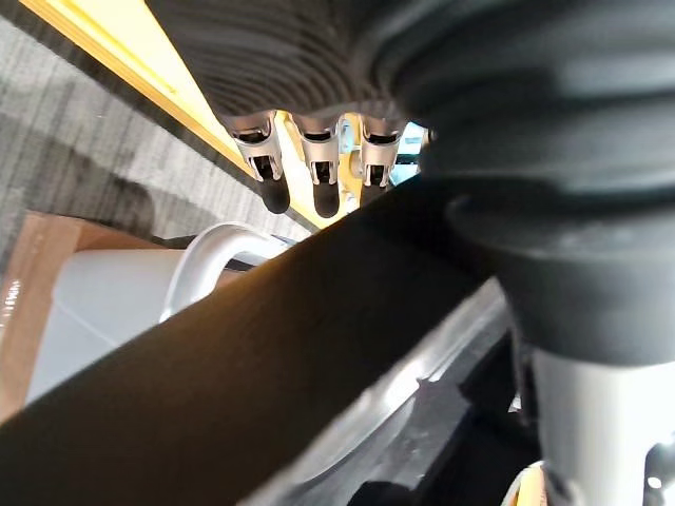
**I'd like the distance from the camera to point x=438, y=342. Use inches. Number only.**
2.4

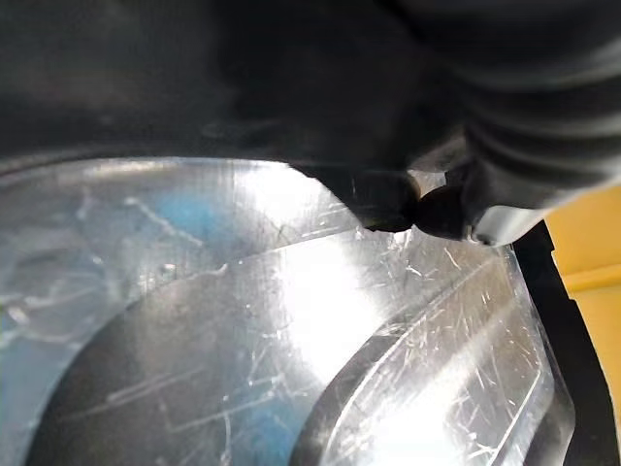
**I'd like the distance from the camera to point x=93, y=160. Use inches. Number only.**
3.1

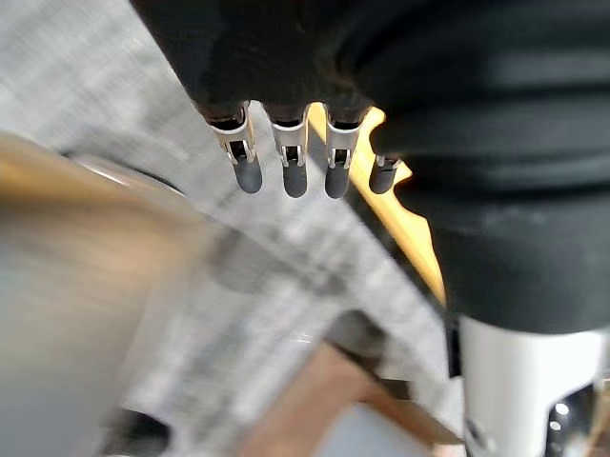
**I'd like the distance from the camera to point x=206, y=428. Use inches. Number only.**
21.8

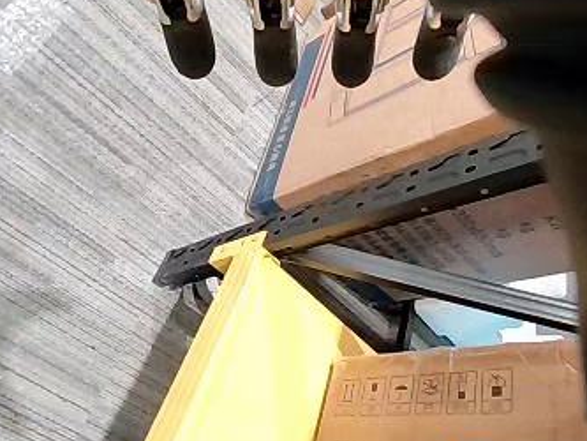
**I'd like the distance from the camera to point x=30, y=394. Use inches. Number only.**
23.1

